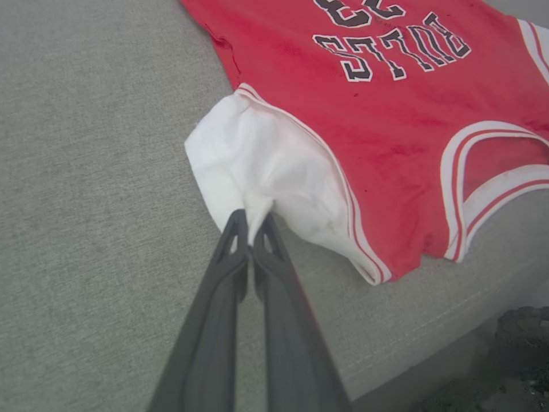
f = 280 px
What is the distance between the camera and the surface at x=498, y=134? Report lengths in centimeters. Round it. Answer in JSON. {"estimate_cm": 23}
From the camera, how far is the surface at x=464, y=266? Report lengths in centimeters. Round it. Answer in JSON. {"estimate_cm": 20}
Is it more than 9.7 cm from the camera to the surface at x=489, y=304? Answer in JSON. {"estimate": true}
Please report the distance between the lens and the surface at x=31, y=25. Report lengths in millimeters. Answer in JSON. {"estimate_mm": 242}
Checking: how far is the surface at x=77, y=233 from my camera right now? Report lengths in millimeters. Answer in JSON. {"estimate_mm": 164}
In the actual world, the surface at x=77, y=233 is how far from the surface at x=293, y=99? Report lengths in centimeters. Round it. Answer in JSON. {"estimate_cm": 18}
